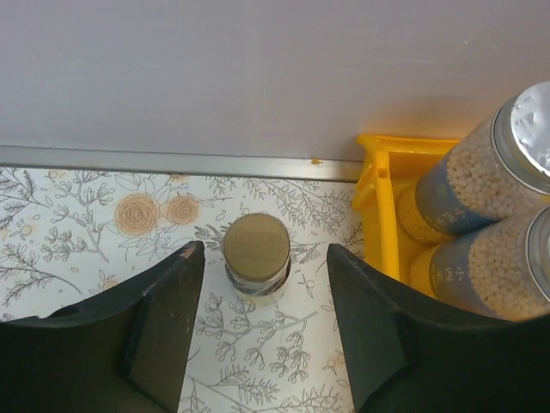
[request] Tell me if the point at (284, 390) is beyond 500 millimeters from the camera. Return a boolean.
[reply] False
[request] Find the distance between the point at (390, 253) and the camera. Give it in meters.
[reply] 0.217 meters.
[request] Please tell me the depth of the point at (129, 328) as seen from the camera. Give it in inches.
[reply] 2.9 inches.
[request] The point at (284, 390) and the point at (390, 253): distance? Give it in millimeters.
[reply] 138 millimeters.
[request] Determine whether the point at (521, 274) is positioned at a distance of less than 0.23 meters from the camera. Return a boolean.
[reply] True
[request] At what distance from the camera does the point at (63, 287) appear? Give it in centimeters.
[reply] 28.1 centimeters.
